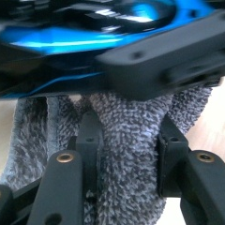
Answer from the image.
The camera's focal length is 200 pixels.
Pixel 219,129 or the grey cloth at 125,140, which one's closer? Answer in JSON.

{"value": "grey cloth at 125,140"}

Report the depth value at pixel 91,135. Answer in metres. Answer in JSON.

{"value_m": 0.075}

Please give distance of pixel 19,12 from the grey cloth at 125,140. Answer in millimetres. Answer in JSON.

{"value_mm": 55}

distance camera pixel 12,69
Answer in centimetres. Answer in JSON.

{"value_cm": 7.1}

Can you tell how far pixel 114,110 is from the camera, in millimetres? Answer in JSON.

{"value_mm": 79}

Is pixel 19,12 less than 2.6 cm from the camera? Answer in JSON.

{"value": false}

